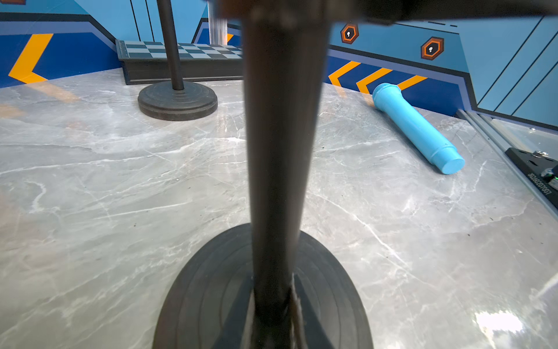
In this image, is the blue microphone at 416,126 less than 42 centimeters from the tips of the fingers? Yes
